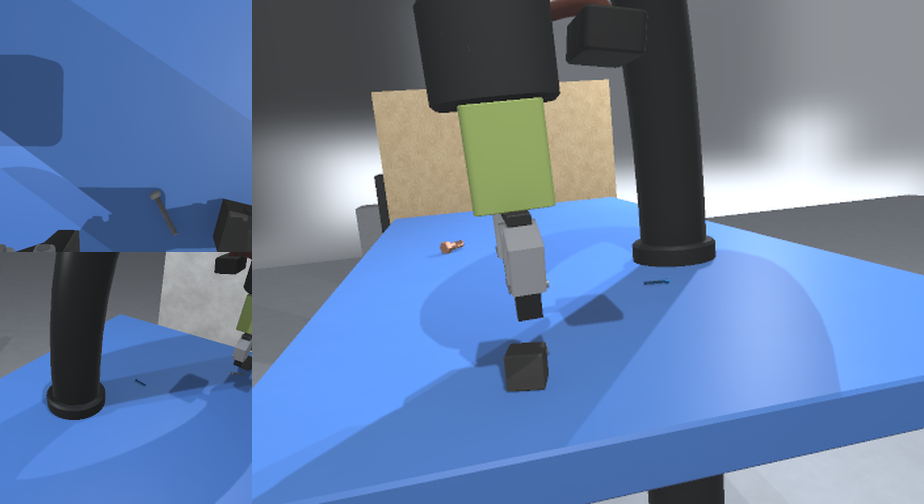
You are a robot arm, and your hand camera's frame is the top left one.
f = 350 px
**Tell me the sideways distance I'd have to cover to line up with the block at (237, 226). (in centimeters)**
3.4 centimeters to the right or so.

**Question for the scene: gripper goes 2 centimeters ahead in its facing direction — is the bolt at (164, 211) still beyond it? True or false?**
True.

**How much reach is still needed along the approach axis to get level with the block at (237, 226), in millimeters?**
About 18 millimeters, forward only.

